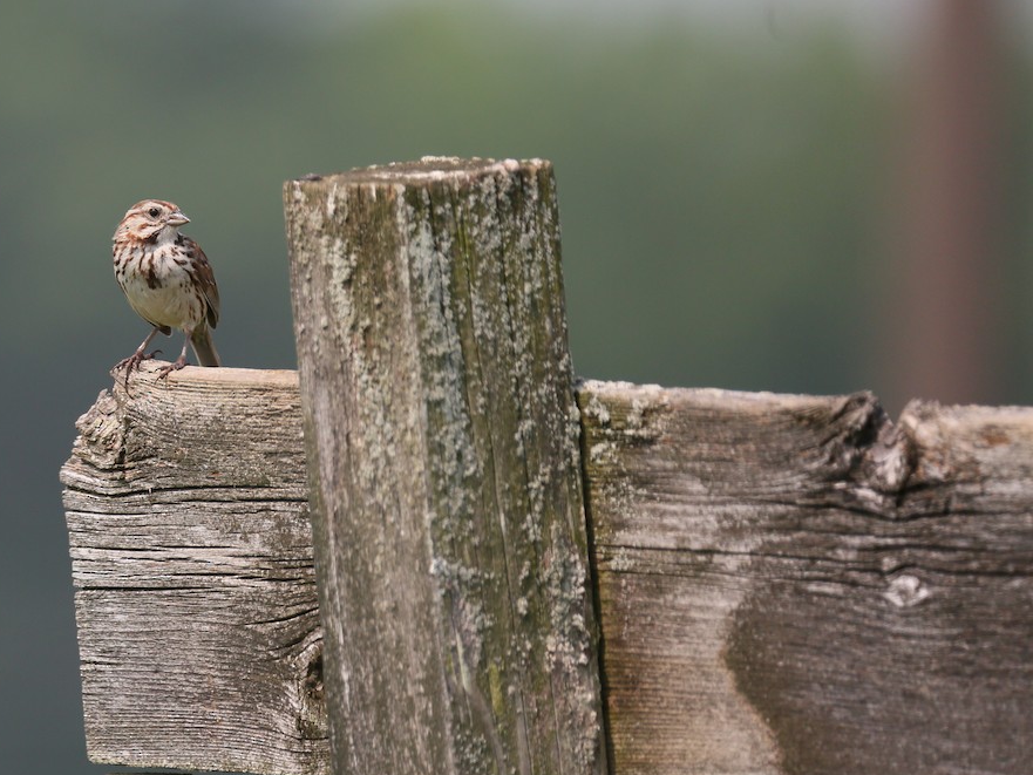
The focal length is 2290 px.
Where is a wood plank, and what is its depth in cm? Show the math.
Pixel: (196, 576)
Opposite edges: (179, 373), (216, 769)
Size in the image = sqrt((216 - 179)**2 + (769 - 373)**2) = 398 px
Physical size ~ 23.5 cm
Depth = focal length * physical size / size in the image = 2290 * 23.5 / 398 = 135.2 cm
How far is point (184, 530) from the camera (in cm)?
135.4
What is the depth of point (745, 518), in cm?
117.7
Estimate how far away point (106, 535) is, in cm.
137.9
